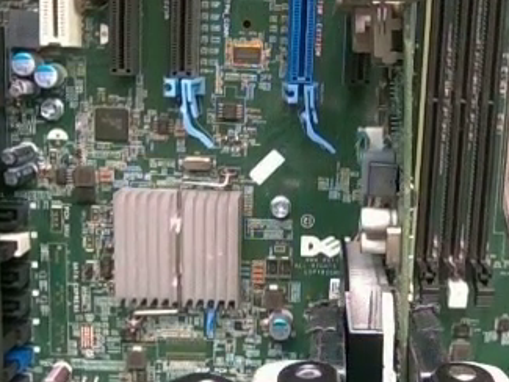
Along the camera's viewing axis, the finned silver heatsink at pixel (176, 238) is 22.2cm out.
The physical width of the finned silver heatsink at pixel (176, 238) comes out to 4.4cm.
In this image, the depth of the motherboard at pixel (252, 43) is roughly 22.0cm.
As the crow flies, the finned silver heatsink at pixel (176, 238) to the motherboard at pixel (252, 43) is 7.5cm.
